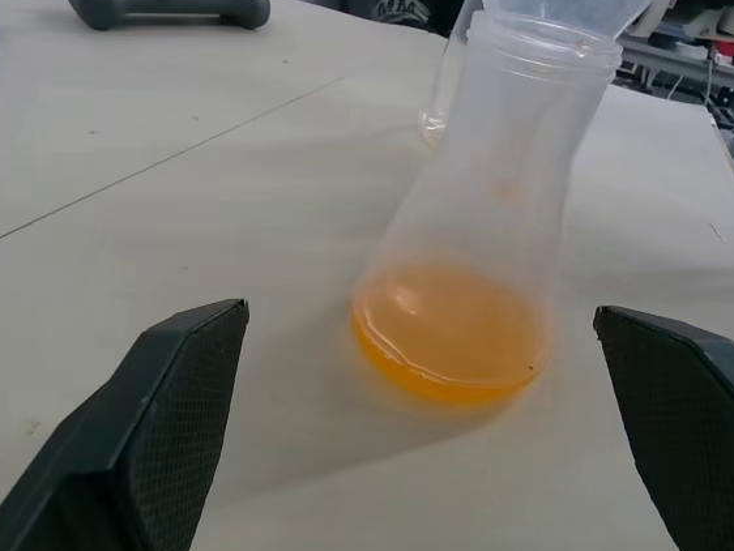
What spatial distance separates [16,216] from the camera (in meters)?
0.243

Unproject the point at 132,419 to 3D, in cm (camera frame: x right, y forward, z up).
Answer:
(-2.7, 6.0, -1.7)

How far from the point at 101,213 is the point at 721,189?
0.480 m

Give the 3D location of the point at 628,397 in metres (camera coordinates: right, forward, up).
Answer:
(0.047, 0.089, -0.022)

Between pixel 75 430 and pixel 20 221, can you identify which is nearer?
pixel 75 430

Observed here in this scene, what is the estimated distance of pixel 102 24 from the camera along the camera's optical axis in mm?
504

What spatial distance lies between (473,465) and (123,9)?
54.5cm

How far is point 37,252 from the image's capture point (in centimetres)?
22.3

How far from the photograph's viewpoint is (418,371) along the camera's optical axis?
0.630ft

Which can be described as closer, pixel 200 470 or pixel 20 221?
pixel 200 470

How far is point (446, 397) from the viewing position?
189mm

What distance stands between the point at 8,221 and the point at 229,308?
203mm

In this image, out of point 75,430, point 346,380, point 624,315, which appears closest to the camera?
point 75,430

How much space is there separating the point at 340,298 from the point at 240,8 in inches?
20.12

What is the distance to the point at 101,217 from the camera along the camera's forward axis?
25.3 cm

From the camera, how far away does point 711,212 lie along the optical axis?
1.294 feet

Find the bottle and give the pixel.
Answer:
[483,235]

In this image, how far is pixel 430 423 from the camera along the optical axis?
0.179 metres
